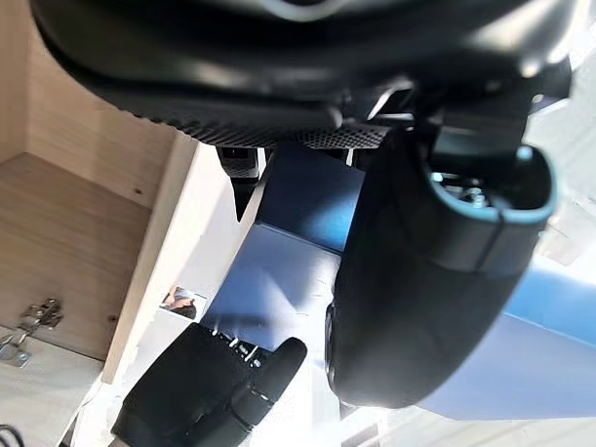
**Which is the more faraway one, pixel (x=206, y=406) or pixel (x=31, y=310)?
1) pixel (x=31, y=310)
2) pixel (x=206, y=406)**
1

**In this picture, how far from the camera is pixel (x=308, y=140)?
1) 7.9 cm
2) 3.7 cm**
1

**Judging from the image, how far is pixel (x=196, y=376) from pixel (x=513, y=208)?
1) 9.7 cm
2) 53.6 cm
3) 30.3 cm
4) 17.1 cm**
4

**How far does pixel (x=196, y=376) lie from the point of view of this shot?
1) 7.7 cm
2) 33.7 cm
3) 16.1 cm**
3

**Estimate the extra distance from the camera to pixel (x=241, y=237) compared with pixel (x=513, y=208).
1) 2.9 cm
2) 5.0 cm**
2

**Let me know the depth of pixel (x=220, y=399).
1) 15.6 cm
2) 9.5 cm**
1

